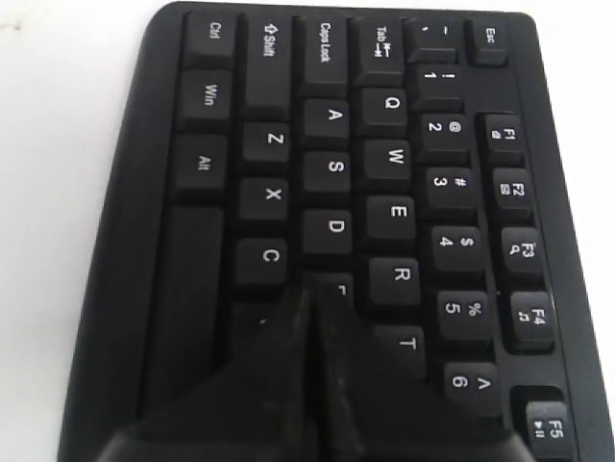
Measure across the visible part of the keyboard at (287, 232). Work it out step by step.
Actual size ~ 14.4 cm
Edges: (99, 232), (574, 232)
Size in the image = 574 - 99 = 475 px
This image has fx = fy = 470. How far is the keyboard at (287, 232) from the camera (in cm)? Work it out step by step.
Distance = focal length * actual size / size in the image = 470 * 14.4 / 475 = 14.2 cm
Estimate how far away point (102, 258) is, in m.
0.139
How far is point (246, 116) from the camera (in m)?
0.153
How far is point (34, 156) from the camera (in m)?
0.161
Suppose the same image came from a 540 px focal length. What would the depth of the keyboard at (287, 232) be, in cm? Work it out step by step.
Distance = focal length * actual size / size in the image = 540 * 14.4 / 475 = 16.4 cm
